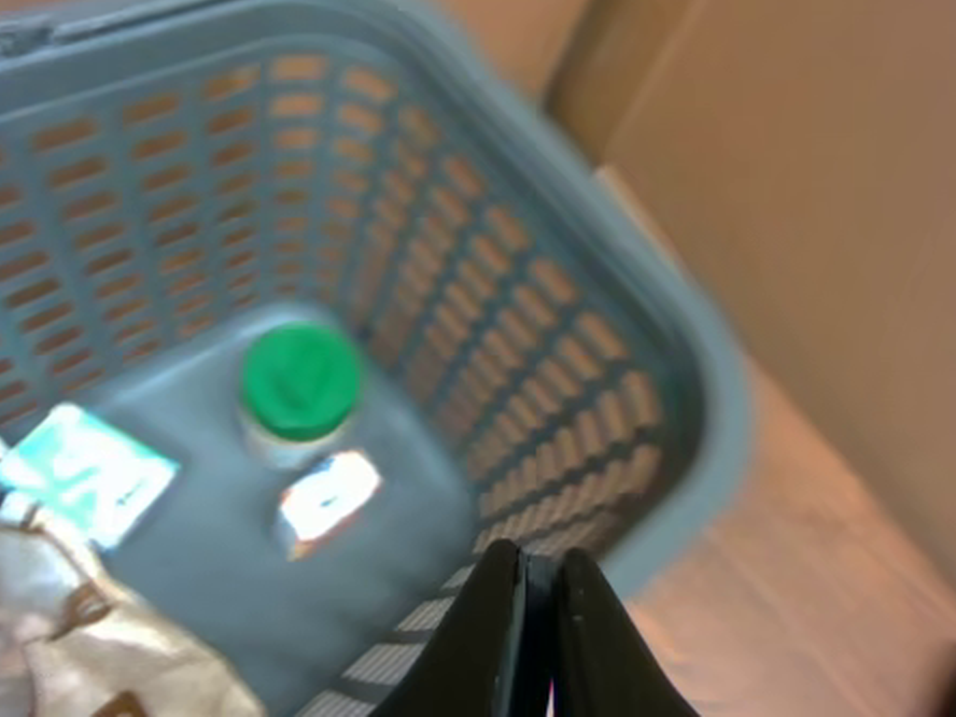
Question: In the wrist camera's frame, what's the left/right, up/down and forward/back translation from the green-lidded jar @ [304, 371] to the grey basket @ [218, 145]? Report lengths in mm. Count right and up and forward as positive. Return JSON.
Answer: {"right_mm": -27, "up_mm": 116, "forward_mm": -50}

Question: From this view, does the green-lidded jar appear wider than 90 mm? Return JSON.
Answer: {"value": false}

